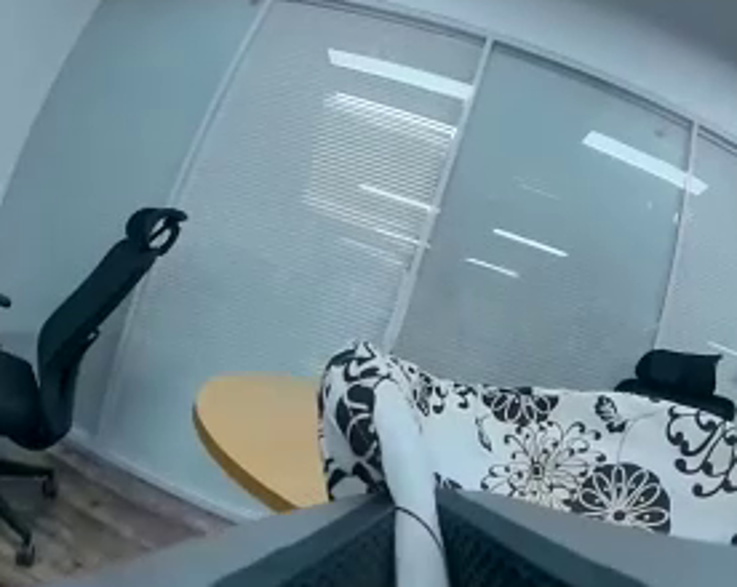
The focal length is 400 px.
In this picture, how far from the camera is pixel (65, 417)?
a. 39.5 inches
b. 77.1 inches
a.
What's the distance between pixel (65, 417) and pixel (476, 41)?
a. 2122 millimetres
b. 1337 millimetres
a.
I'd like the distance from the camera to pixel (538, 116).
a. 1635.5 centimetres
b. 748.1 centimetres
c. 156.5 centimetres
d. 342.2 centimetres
c.
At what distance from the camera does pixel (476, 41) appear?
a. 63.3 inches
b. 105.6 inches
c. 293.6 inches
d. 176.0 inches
a.
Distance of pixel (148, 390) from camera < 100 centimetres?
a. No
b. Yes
a.
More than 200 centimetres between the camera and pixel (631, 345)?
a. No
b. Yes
a.
